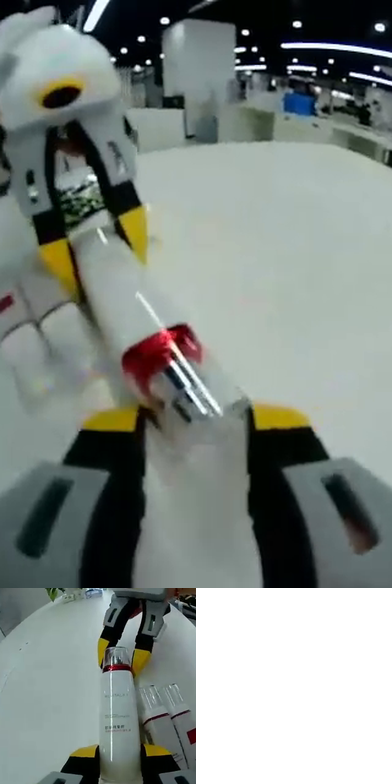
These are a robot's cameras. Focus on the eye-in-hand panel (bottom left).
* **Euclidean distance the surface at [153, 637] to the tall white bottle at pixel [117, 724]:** 12.1 cm
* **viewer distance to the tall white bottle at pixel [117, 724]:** 9.9 cm
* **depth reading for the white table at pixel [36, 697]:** 19.3 cm
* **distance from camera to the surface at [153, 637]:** 13.3 cm
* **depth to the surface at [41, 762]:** 12.4 cm
